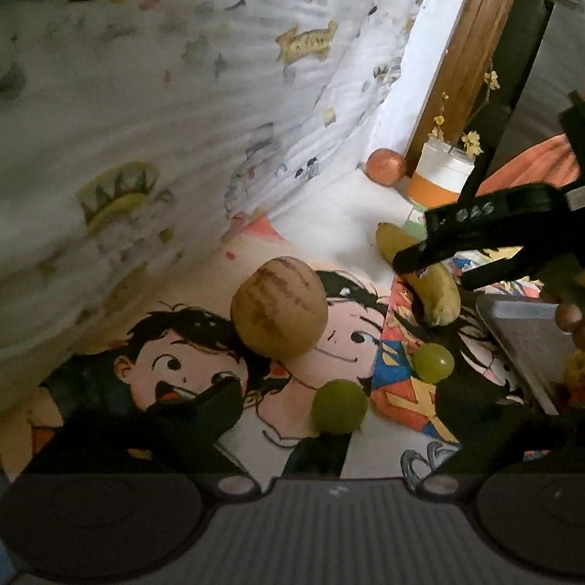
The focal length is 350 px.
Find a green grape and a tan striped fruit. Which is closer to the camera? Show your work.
Green grape: at (430, 360), depth ~ 20.2 cm
Tan striped fruit: at (278, 310), depth ~ 15.9 cm
Compare the depths: 15.9 < 20.2
Closer: tan striped fruit
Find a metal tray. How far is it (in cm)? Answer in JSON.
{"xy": [522, 326], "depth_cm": 31.0}
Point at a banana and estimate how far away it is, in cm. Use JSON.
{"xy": [436, 287], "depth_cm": 26.2}
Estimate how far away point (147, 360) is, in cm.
15.0
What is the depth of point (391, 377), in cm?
20.0
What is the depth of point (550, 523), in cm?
4.0
